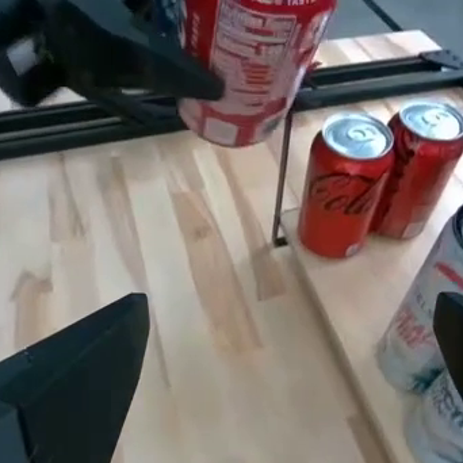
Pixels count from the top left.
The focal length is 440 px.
If you swept your gaze across the photo from one side edge to the other, which edge, right or left, should you start from to reach the silver lid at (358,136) as late as possible? Answer in JSON. -> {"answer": "left"}
Suppose a toy car drives from the silver lid straight to the photo's left side. Does it have to cross the middle of the photo? Answer in JSON. -> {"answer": "yes"}
